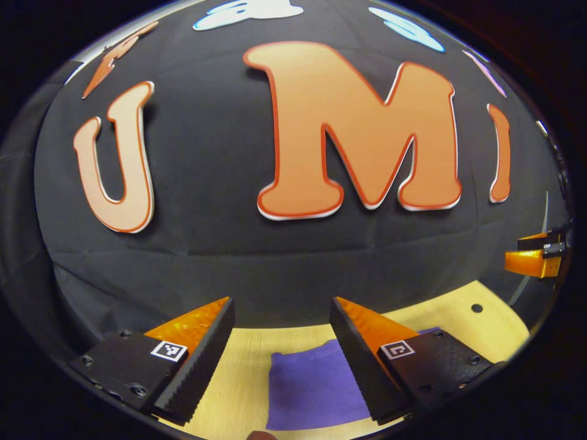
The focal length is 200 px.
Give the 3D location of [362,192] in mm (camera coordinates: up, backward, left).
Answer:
(47, -277, -103)

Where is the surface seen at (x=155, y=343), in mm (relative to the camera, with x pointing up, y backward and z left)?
(-64, -55, 62)

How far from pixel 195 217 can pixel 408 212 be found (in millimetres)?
372

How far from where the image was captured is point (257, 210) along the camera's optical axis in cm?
29.7

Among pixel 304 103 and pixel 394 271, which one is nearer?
pixel 304 103

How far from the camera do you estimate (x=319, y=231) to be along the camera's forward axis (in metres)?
0.319

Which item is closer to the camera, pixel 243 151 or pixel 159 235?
pixel 243 151

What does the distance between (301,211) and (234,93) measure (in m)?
0.228

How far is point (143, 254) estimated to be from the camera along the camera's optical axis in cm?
32.4

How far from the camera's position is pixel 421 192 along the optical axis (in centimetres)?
27.8

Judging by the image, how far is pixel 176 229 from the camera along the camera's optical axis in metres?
0.303

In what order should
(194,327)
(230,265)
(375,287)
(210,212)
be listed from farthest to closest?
(375,287), (230,265), (210,212), (194,327)

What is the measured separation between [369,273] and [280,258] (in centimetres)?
19.8

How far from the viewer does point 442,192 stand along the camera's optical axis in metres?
0.278

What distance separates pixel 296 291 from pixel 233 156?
1.044 ft

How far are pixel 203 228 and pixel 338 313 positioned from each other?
0.881ft

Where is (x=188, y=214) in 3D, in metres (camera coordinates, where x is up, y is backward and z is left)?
(0.012, -0.293, 0.174)

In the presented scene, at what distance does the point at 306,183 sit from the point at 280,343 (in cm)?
45.9

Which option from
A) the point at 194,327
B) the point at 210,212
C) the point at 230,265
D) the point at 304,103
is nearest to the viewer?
the point at 194,327

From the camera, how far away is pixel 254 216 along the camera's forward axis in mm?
301

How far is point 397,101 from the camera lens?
21.4cm

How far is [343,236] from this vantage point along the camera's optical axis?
1.070 feet
